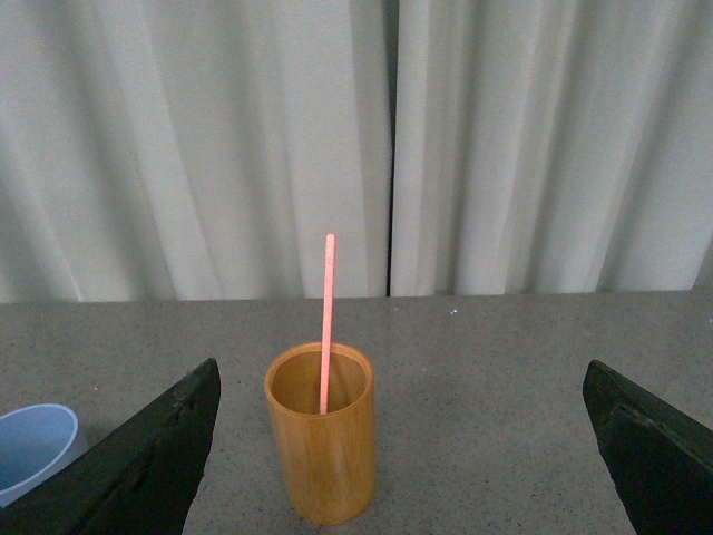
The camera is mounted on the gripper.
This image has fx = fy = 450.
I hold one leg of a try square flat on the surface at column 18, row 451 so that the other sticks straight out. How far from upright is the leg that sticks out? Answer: 76°.
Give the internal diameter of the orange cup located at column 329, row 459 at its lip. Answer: 3 in.
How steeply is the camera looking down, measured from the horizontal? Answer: 29°.
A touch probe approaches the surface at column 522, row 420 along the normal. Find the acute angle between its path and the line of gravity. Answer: 0°.
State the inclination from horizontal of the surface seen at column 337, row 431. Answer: 90°.
